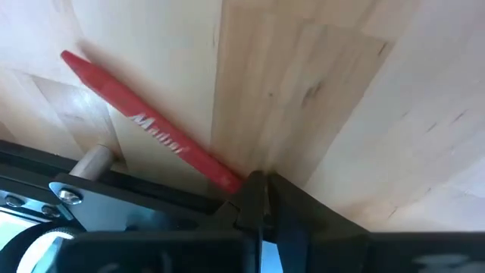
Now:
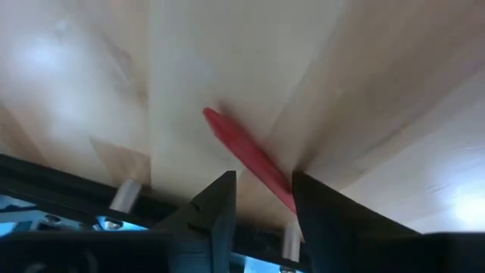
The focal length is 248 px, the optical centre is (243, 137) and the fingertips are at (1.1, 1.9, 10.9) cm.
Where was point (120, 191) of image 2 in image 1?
[86, 156]
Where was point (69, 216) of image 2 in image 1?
[32, 195]
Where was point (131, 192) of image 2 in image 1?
[99, 159]
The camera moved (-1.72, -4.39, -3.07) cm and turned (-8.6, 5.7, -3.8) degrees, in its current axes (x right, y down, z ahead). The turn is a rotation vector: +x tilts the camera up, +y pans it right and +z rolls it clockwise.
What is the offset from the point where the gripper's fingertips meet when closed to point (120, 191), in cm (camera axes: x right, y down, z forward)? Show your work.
In image 1: (86, 156)
Lens distortion: small
With the camera's turn undone = (86, 156) rotated by (8.6, -5.7, 3.8) degrees = (49, 107)
Parallax in y = 107 - 191 = -84 px
Pixels from centre = 107 - 137 = -30 px
Depth = (focal length × move down - pixels from centre × move ahead) / parallax = (248 × (-4.39) - (-30) × (-3.07)) / (-84) = (-1088.72 - 92.1) / (-84) = -1180.82 / (-84) = 14.1 cm
Right of the camera = (x - centre x) × depth / focal length = (120 - 243) × 14.1 / 248 = -7.0 cm
Down from the camera = (y - centre y) × depth / focal length = (191 - 137) × 14.1 / 248 = 3.1 cm
Offset = (right, down, depth) - fingertips = (-7.0, 3.1, 14.1) - (1.1, 1.9, 10.9) = (-8.1, 1.2, 3.2) cm
Between the fingers? no
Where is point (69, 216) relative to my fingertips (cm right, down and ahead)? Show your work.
In image 1: (32, 195)
Lens distortion: small
With the camera's turn undone = (32, 195) rotated by (8.6, -5.7, 3.8) degrees = (-12, 145)
Parallax in x = -12 - 69 = -81 px
Pixels from centre = -12 - 243 = -255 px
Depth = (focal length × move right - pixels from centre × move ahead) / parallax = (248 × (-1.72) - (-255) × (-3.07)) / (-81) = (-426.56 - 782.85) / (-81) = -1209.41 / (-81) = 14.9 cm
Right of the camera ≈ -10.6 cm
Down from the camera ≈ 4.8 cm
Offset = (right, down, depth) - fingertips = (-10.6, 4.8, 14.9) - (1.1, 1.9, 10.9) = (-11.7, 2.9, 4.0) cm
Between the fingers? no
